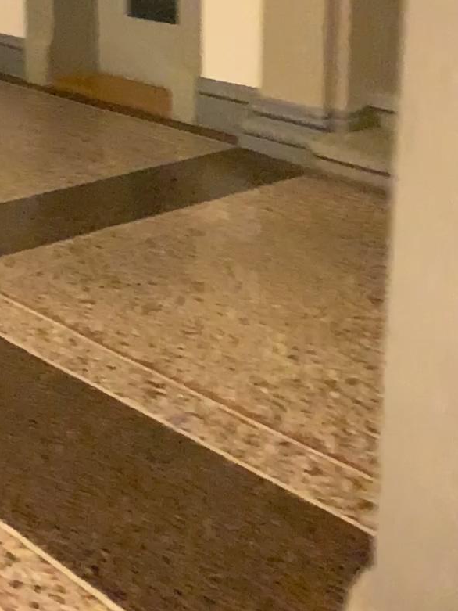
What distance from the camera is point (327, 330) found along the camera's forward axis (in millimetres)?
3508

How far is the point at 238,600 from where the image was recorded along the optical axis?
2.36 metres

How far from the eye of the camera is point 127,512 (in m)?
2.64

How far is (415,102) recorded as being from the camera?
1.65 meters

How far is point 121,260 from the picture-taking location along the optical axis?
403 cm

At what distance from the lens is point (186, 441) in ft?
9.60

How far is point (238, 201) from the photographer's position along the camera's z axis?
4589 mm

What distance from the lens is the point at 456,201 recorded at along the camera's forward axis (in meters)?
1.63
